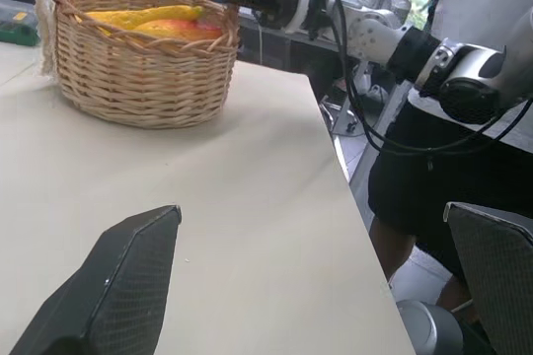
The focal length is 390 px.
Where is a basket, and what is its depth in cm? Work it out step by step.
Location: (127, 78)
Edge pixels: (55, 43), (233, 63)
Size in the image = sqrt((233 - 55)^2 + (63 - 43)^2) = 179 px
Real size: about 16.5 cm
Depth = focal length * real size / size in the image = 390 * 16.5 / 179 = 35.9 cm
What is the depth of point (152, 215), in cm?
8.6
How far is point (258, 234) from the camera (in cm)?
29.8
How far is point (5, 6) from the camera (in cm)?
51.7
